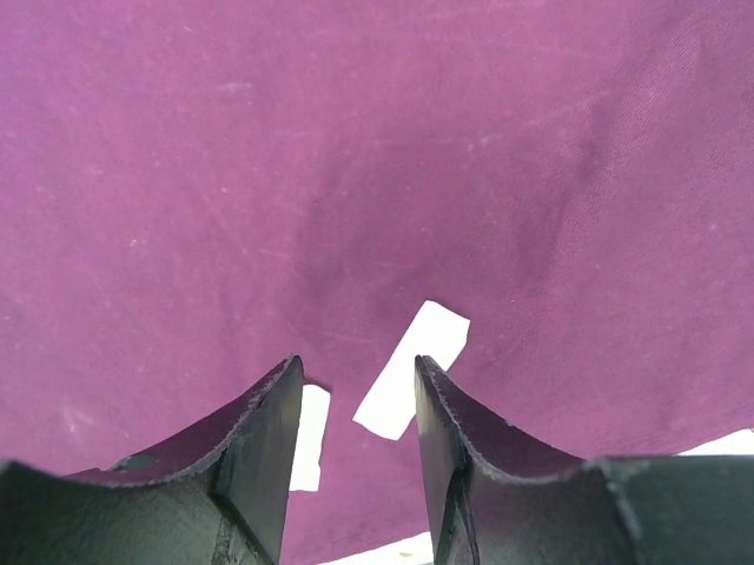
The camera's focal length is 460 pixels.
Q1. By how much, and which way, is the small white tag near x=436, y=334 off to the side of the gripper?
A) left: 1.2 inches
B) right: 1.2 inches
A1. B

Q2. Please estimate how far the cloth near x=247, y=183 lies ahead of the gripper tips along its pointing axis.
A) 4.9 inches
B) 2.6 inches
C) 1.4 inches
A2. B

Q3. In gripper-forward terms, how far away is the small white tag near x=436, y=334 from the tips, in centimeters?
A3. 3.0 centimeters

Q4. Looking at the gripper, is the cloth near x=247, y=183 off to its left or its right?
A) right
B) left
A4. B

